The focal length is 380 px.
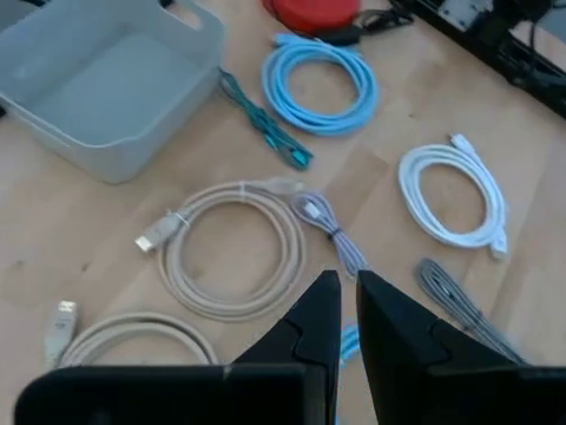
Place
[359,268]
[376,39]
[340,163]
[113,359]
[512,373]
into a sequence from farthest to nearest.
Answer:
[376,39]
[340,163]
[359,268]
[113,359]
[512,373]

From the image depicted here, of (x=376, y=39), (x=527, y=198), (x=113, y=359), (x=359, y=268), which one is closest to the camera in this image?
(x=113, y=359)

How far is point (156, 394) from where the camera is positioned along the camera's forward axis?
0.037 m

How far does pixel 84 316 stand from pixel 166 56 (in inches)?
12.00

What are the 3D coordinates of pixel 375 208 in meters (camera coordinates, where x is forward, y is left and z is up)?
(0.440, -0.109, 0.005)

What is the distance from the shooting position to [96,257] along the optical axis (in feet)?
1.188

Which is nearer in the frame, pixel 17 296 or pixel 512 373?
pixel 512 373

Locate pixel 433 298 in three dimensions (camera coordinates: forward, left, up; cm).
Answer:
(40.5, -16.5, -9.4)

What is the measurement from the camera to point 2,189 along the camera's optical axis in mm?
371

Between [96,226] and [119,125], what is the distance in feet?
0.372

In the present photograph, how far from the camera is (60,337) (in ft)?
1.078

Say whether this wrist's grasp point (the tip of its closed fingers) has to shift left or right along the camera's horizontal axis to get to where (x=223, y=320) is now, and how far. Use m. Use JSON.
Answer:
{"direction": "left", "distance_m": 0.073}

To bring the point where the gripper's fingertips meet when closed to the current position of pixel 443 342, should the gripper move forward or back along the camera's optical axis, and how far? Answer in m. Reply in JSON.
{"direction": "back", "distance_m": 0.045}

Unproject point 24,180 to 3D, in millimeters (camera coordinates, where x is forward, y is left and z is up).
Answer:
(378, 245, 31)

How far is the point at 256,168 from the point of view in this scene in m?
0.432

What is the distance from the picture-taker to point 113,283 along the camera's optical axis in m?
0.356

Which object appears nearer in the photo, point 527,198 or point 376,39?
point 527,198

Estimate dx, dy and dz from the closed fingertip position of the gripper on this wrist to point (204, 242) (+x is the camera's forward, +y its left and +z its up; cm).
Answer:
(27.8, 9.5, -1.0)

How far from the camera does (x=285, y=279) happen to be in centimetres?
37.8

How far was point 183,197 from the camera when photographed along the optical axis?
1.318ft

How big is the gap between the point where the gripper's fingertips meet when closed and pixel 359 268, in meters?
0.294

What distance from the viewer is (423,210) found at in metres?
0.433

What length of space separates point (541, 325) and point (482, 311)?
8.0cm

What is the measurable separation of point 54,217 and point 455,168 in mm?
458

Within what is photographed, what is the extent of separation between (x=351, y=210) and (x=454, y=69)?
316mm

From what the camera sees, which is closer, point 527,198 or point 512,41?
point 527,198

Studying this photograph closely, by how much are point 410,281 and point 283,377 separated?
1.335 feet
